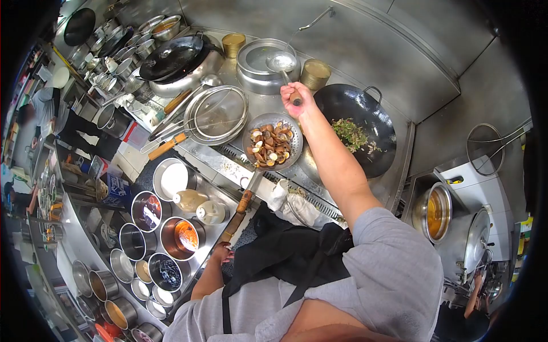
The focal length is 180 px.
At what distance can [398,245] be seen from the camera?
16.8 cm

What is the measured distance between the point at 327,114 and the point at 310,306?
75.2cm

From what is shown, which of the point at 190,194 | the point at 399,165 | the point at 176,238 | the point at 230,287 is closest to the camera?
the point at 230,287

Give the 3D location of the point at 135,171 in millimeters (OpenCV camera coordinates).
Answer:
(-1506, -15, 1536)

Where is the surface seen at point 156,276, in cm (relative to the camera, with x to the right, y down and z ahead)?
(-50.9, 46.2, 56.0)

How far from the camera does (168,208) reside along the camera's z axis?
69.1 cm

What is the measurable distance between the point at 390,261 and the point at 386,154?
0.65 m

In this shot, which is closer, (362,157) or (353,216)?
(353,216)

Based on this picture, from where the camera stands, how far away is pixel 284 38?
3.118ft

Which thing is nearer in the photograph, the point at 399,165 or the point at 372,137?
the point at 372,137

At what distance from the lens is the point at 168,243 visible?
598mm

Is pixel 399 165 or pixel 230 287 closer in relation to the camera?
pixel 230 287

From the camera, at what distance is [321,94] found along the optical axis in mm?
683

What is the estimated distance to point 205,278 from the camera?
0.44 m

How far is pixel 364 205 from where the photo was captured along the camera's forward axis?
282 mm

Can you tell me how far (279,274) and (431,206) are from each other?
897mm

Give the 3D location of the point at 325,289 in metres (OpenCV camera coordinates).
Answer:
(0.065, 0.138, 0.167)

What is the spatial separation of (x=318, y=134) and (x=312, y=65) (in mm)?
710

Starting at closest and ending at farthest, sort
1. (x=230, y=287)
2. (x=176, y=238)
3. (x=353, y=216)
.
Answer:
(x=230, y=287) → (x=353, y=216) → (x=176, y=238)

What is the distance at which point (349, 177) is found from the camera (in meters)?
0.35

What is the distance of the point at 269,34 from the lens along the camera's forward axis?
3.233 ft

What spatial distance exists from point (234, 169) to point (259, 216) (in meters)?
0.79

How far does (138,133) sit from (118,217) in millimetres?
884
